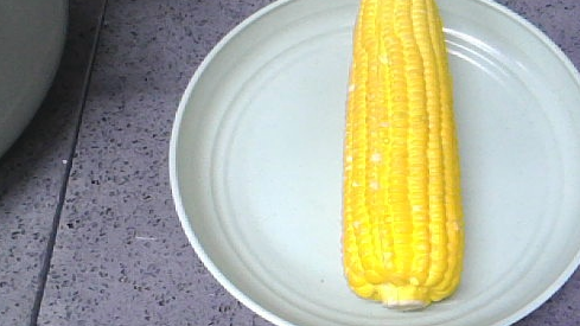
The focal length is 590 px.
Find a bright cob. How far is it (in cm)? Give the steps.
Position in the image: (401, 180)
Edge pixels: (345, 138), (456, 138)
Size in pixels = 456 - 345 = 111 px
Physical size ≈ 4.6 cm
Distance from the camera = focal length × physical size / size in pixels = 590 × 4.6 / 111 = 24.5 cm
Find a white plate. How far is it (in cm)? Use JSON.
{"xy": [256, 136], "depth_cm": 28.7}
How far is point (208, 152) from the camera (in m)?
0.277
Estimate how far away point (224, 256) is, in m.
0.252
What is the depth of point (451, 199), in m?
0.235
